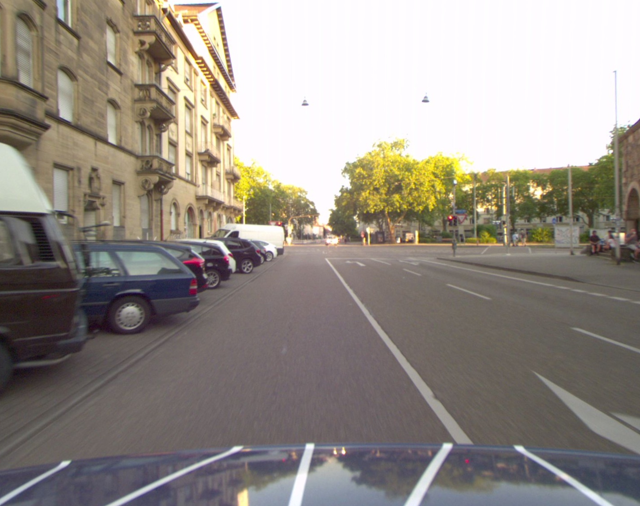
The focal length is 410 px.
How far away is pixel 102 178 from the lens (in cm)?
1715

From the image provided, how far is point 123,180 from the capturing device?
749 inches

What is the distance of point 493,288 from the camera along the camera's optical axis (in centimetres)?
1224

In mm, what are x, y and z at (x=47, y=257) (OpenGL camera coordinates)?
(-2609, -37, -3819)

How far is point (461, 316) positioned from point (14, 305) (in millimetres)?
7161

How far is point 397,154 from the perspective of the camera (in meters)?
75.1

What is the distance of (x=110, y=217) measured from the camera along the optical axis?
58.6 feet

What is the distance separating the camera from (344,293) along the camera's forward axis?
11815 mm

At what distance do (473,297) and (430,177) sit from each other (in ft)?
212

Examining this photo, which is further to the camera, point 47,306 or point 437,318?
point 437,318

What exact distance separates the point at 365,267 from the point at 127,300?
15014 millimetres

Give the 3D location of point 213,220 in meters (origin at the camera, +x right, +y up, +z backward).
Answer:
(-9.67, 2.95, -36.36)

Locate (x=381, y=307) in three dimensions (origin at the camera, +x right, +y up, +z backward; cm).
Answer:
(137, -123, -940)

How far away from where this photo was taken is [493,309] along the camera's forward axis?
345 inches

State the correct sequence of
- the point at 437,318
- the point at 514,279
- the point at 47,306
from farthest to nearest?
1. the point at 514,279
2. the point at 437,318
3. the point at 47,306

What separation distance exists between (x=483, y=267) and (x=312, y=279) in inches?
375

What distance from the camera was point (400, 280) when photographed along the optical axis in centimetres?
1449

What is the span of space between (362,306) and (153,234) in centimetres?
1688

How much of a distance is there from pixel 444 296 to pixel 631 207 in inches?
723

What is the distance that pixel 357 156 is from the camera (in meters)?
77.8

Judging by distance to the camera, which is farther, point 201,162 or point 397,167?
point 397,167

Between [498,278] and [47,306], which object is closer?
[47,306]

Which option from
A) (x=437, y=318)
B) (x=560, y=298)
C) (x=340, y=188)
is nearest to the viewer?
(x=437, y=318)
